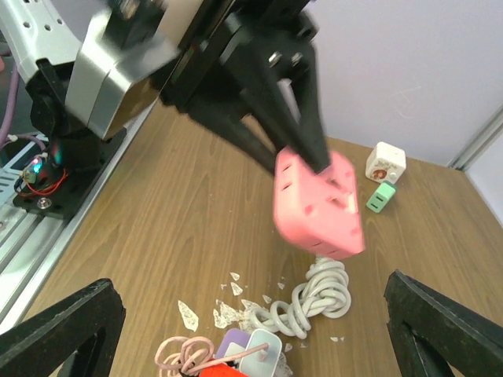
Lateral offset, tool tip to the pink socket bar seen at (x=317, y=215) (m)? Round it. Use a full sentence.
The left/right gap between the gripper fingers and the pink socket bar seen at (x=317, y=215) measures 0.03m right.

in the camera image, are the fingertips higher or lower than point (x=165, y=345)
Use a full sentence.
In the camera image, the fingertips appear higher than point (x=165, y=345).

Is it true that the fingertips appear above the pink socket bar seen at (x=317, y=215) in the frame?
No.

